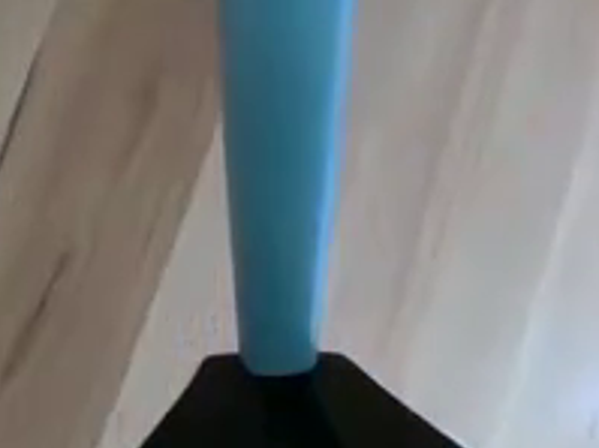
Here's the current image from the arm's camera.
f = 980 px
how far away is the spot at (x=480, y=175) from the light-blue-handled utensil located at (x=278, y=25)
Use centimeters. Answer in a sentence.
The direct distance between the light-blue-handled utensil located at (x=278, y=25) and the spot at (x=480, y=175) works out to 18.6 centimeters.

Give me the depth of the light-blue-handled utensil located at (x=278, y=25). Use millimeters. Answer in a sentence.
Looking through the camera, the light-blue-handled utensil located at (x=278, y=25) is about 86 millimeters away.

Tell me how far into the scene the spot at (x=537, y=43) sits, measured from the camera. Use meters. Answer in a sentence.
Measured from the camera, the spot at (x=537, y=43) is 0.278 meters away.

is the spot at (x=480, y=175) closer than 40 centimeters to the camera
Yep

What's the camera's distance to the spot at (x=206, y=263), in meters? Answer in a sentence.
In camera coordinates, the spot at (x=206, y=263) has a depth of 0.199 meters.

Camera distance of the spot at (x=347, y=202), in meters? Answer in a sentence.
The spot at (x=347, y=202) sits 0.229 meters from the camera.

